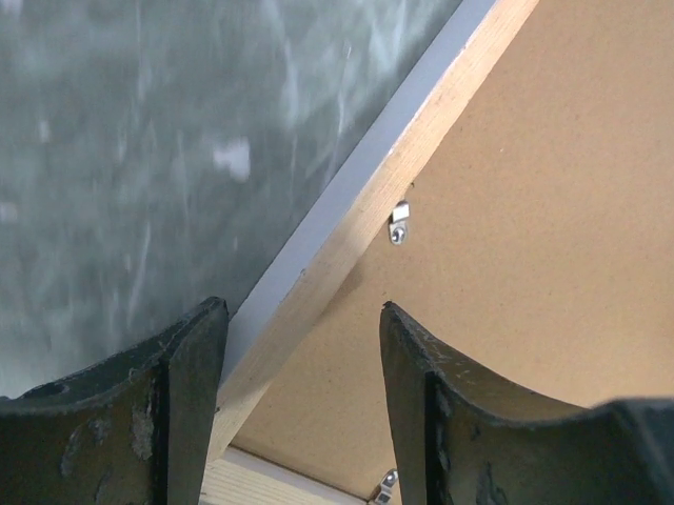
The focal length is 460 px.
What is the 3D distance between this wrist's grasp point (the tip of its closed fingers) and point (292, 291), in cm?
0.7

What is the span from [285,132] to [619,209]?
20.3cm

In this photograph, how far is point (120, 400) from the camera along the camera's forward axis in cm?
6.9

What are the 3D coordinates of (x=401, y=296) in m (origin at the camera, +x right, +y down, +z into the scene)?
(0.026, 0.018, 0.188)

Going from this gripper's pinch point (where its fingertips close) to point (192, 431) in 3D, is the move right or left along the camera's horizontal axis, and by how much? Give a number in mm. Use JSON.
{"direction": "left", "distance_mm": 23}

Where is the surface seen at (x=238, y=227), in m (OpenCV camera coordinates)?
(-0.033, -0.008, 0.150)

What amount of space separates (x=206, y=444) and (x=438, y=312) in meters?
0.118

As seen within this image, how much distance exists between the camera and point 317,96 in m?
0.154

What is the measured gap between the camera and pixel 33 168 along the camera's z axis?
118mm

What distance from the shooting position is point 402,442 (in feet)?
0.352

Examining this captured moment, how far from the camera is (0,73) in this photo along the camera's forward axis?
11.0 centimetres

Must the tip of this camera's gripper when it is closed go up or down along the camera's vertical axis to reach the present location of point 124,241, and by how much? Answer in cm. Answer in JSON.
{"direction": "up", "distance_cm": 2.2}

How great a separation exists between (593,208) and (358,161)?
0.151 m

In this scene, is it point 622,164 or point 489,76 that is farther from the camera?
point 622,164

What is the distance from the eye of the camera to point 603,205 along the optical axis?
246 millimetres

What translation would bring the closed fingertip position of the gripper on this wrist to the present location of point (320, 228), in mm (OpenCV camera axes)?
(5, -26, 7)

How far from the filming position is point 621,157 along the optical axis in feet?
0.797

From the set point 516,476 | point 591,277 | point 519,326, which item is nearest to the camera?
point 516,476

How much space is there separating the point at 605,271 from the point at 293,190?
0.665 feet

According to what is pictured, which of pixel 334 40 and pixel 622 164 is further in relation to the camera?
pixel 622 164

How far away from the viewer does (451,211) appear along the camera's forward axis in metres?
0.190

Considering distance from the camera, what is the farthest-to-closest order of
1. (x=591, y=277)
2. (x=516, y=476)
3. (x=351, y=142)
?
1. (x=591, y=277)
2. (x=351, y=142)
3. (x=516, y=476)

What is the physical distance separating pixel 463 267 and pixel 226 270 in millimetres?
107

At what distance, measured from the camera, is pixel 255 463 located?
170 millimetres

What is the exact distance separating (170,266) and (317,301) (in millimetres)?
50

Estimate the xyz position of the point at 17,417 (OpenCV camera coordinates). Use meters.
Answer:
(-0.032, 0.016, 0.044)
